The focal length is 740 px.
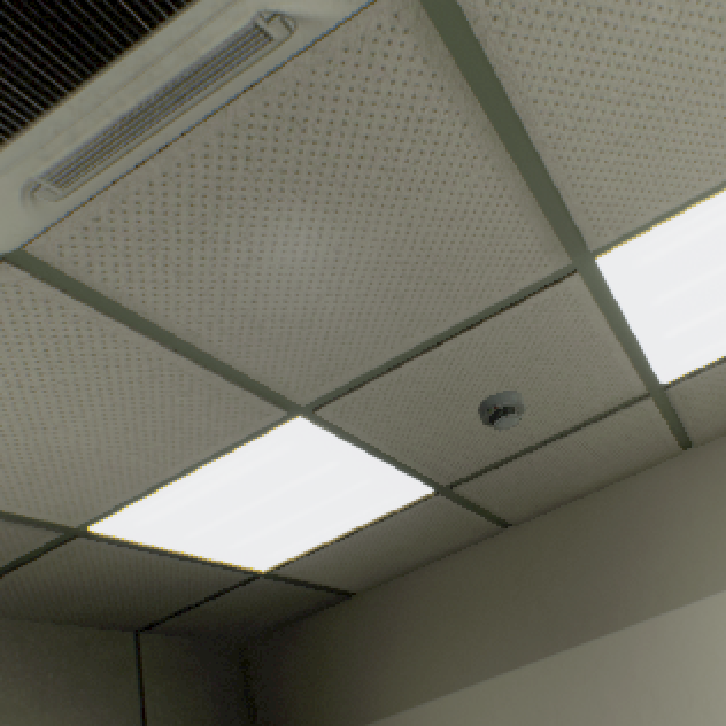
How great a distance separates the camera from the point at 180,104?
4.61ft

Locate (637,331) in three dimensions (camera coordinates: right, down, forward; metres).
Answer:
(0.94, -0.10, 2.42)

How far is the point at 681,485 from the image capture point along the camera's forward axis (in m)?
3.37

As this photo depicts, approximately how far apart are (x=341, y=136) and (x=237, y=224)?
313mm

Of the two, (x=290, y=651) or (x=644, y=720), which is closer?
(x=644, y=720)

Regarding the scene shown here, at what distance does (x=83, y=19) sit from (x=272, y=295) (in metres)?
0.79

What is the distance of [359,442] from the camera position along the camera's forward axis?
2683 millimetres

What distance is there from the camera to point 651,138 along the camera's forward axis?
68.2 inches

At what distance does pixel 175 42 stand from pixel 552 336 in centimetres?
144

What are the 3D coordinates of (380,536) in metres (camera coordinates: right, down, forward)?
(0.10, 0.84, 3.45)

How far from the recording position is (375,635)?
3.96m

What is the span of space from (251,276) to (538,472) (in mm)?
1855

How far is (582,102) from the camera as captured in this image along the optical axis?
5.30ft

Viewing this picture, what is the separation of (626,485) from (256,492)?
1.86m

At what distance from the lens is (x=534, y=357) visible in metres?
2.42

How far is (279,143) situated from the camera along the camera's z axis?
62.2 inches

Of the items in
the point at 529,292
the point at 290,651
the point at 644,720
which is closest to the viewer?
the point at 529,292

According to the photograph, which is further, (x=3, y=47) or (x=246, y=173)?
(x=246, y=173)

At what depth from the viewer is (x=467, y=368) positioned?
7.86ft

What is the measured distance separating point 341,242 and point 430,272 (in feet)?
0.91

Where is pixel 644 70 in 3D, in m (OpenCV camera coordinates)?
(0.61, -0.62, 1.57)

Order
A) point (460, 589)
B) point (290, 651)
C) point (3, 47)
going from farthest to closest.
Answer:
point (290, 651) > point (460, 589) > point (3, 47)

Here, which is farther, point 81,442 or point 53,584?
point 53,584
